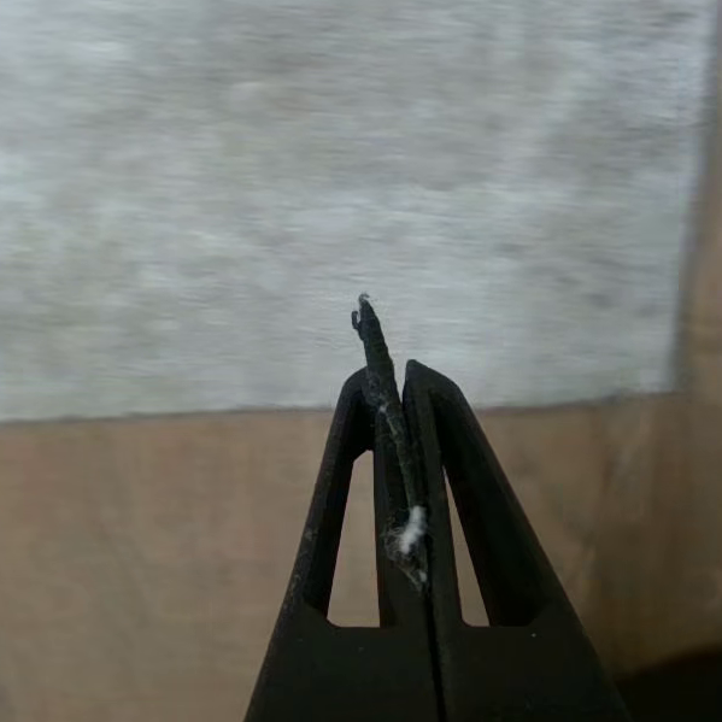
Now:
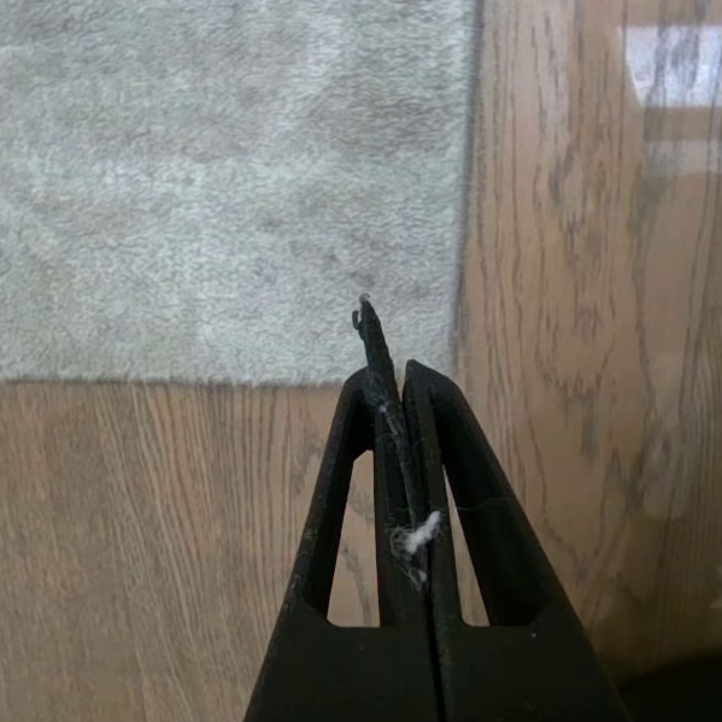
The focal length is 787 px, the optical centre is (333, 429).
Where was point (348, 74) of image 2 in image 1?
[598, 98]
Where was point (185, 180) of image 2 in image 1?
[419, 208]
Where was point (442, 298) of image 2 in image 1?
[671, 315]
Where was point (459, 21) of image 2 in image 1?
[707, 41]
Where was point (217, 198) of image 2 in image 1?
[452, 224]
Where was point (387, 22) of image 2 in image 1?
[639, 45]
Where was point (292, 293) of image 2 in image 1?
[524, 317]
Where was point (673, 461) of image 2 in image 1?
out of view
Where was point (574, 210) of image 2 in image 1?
out of view
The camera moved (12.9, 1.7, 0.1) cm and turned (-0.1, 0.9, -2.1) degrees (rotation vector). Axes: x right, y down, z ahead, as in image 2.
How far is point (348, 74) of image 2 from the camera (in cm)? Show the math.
Match in image 1: (598, 98)
Lens distortion: small
With the camera's turn undone = (598, 98) rotated by (0.1, -0.9, 2.1) degrees = (596, 108)
Parallax in x = 596 − 348 = 248 px
Pixels from centre = 596 − 333 = 263 px
Depth = (focal length × move right − pixels from centre × move ahead) ÷ parallax = (787 × 12.9 − 263 × 0.1) ÷ 248 = (10152.3 − 26.3) ÷ 248 = 10126 ÷ 248 = 40.8 cm
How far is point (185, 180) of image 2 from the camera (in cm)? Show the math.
Match in image 1: (419, 208)
Lens distortion: small
With the camera's turn undone = (419, 208) rotated by (0.1, -0.9, 2.1) degrees = (415, 210)
Parallax in x = 415 − 185 = 230 px
Pixels from centre = 415 − 333 = 82 px
Depth = (focal length × move right − pixels from centre × move ahead) ÷ parallax = (787 × 12.9 − 82 × 0.1) ÷ 230 = (10152.3 − 8.2) ÷ 230 = 10144.1 ÷ 230 = 44.1 cm
